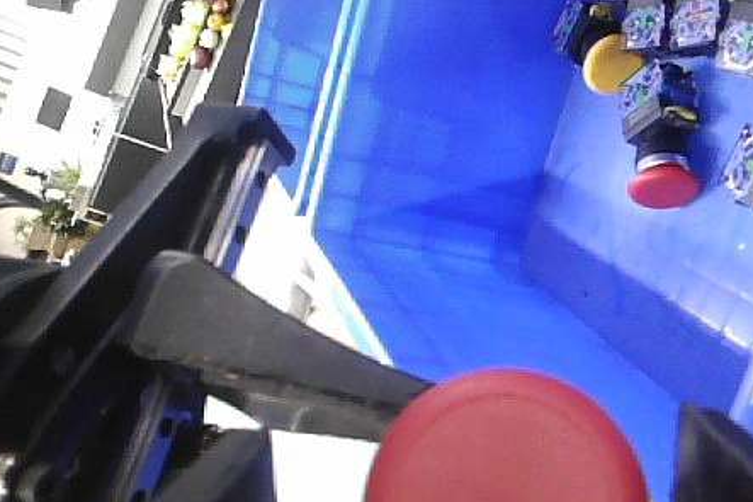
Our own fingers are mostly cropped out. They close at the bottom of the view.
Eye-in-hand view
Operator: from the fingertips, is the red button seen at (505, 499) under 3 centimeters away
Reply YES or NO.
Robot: YES
